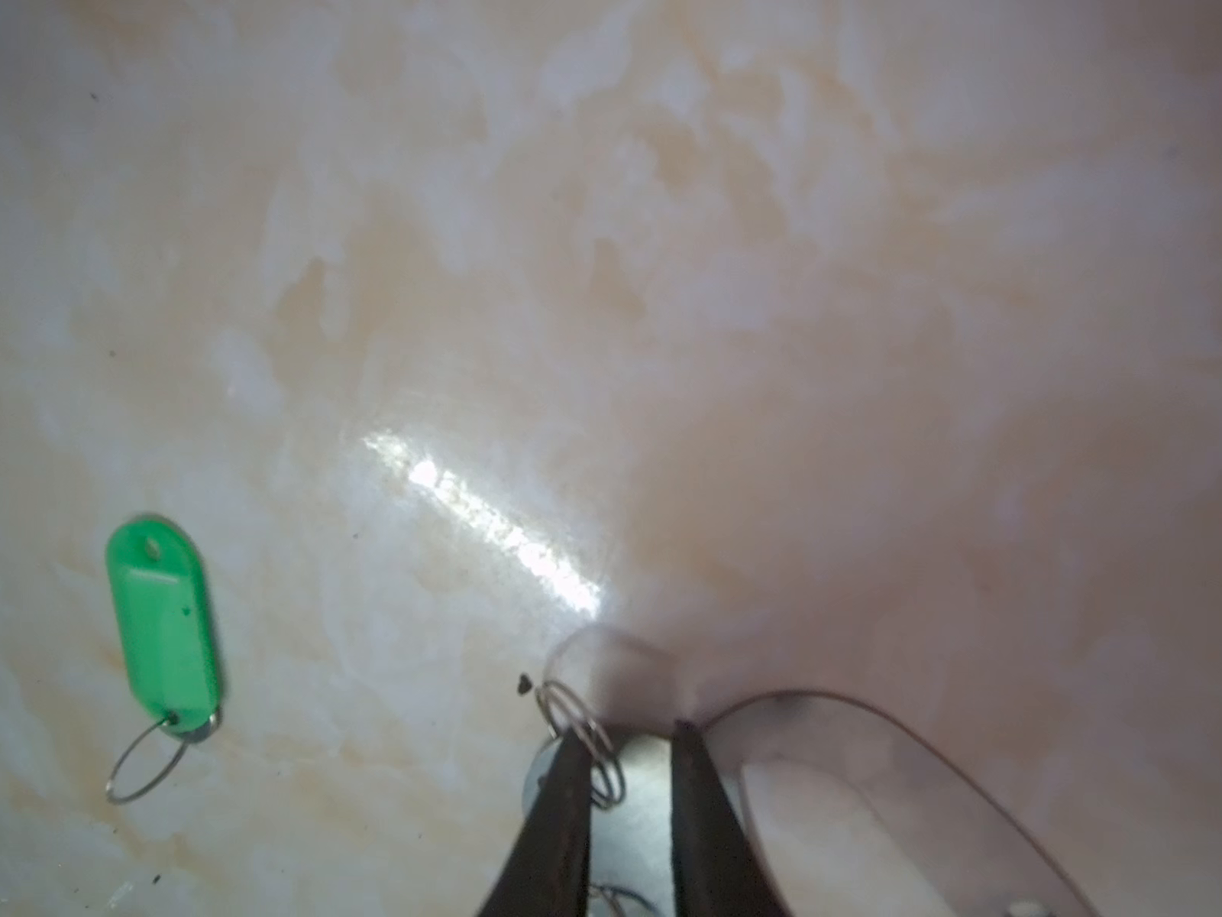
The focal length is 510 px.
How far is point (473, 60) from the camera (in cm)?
7.5
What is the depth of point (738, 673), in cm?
9.4
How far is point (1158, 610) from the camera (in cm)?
7.7
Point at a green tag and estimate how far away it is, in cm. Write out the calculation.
Location: (156, 571)
Edges: (145, 515), (186, 733)
Apparent size = sqrt((186 - 145)**2 + (733 - 515)**2) = 222 px
Physical size ~ 5.1 cm
Distance from the camera = focal length * physical size / apparent size = 510 * 5.1 / 222 = 11.7 cm
